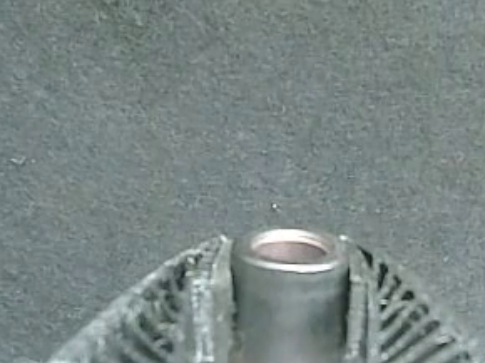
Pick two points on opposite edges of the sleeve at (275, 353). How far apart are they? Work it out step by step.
True size ≈ 1.8 cm
Edge pixels: (231, 352), (342, 357)
Apparent size = √((342 − 231)² + (357 − 352)²) = 111 px
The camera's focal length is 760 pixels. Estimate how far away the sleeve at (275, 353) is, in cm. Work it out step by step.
Depth = focal length × true size / apparent size = 760 × 1.8 / 111 = 12.3 cm
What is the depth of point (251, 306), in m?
0.122
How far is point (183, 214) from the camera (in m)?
0.223
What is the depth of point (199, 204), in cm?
22.3
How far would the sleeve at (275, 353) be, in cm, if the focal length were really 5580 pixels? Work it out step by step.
Depth = focal length × true size / apparent size = 5580 × 1.8 / 111 = 90.5 cm
